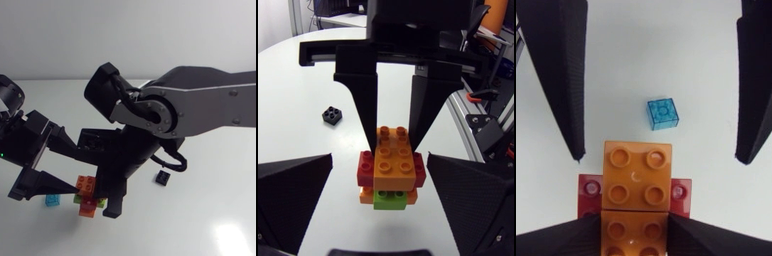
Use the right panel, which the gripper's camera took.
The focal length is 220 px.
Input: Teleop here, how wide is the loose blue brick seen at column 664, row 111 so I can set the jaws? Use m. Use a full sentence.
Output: The breadth of the loose blue brick seen at column 664, row 111 is about 0.034 m.
